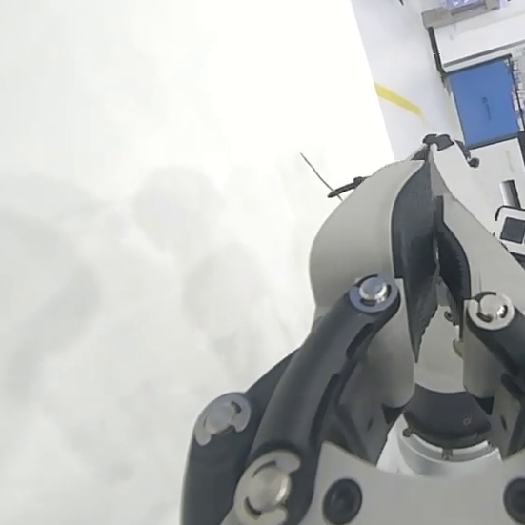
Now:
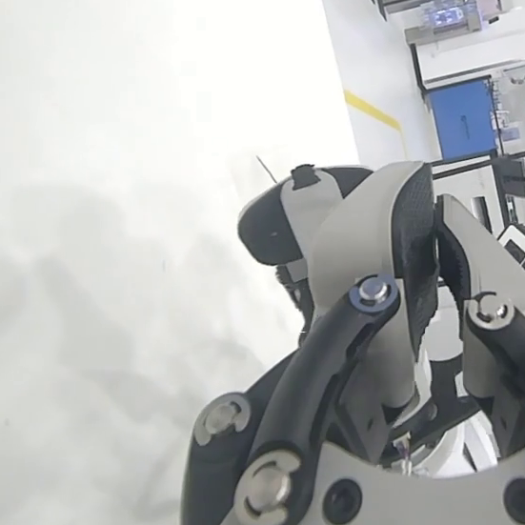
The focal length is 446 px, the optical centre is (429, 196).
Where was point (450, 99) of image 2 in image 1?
[470, 81]
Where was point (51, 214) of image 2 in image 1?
[107, 207]
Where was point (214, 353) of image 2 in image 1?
[269, 341]
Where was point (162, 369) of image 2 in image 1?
[222, 359]
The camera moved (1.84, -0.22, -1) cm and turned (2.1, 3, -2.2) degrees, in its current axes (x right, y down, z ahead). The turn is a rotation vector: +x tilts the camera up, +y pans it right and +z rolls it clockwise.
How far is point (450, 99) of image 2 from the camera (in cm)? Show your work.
Same point in image 1: (470, 81)
Lens distortion: small
Corrected for the turn = (470, 81) rotated by (-2.1, -3, 2.2) degrees = (450, 100)
Parallax in y = 100 − 99 = 1 px, too small to triangulate
Depth ≈ 414.8 cm
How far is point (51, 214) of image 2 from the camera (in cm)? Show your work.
Same point in image 1: (107, 207)
Lens distortion: too large to triangulate
Depth ≈ 20.6 cm
